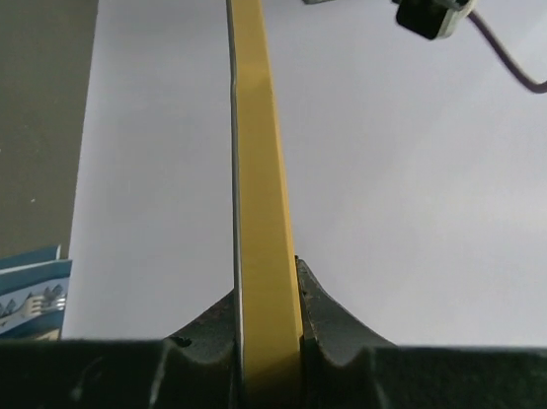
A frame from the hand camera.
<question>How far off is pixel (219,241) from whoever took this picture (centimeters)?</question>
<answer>65.4</answer>
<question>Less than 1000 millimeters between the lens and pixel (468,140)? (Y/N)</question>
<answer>Y.</answer>
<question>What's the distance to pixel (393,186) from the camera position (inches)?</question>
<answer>26.6</answer>
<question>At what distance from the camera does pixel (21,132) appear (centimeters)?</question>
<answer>45.3</answer>
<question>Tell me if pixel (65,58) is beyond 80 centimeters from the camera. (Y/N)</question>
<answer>N.</answer>
